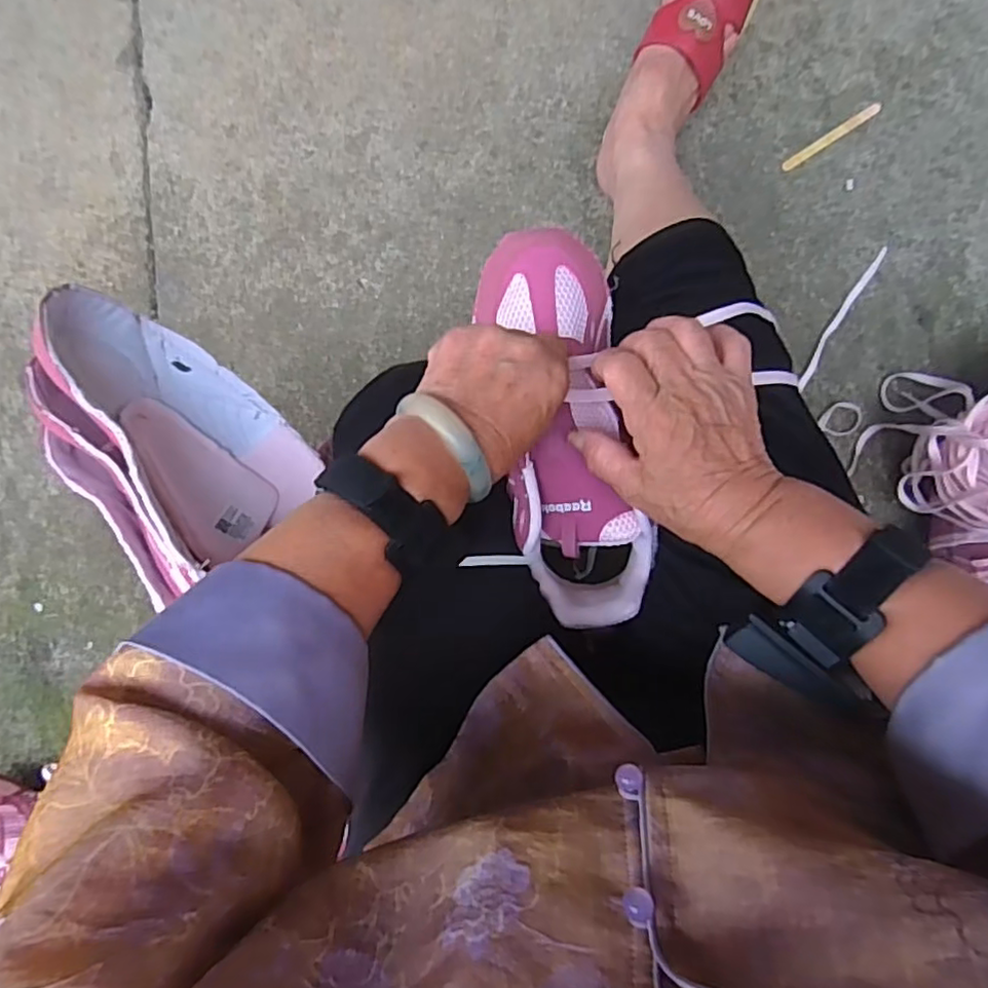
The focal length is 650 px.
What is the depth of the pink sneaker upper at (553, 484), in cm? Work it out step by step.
Edge pixels: (569, 232), (558, 623)
True size ≈ 25.7 cm
Apparent size = √((569 − 558)² + (623 − 232)²) = 391 px
Depth = focal length × true size ÷ apparent size = 650 × 25.7 ÷ 391 = 42.7 cm
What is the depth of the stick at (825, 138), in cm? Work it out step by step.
Edge pixels: (781, 171), (881, 104)
True size ≈ 13.0 cm
Apparent size = √((881 − 781)² + (171 − 104)²) = 120 px
Depth = focal length × true size ÷ apparent size = 650 × 13.0 ÷ 120 = 70.4 cm
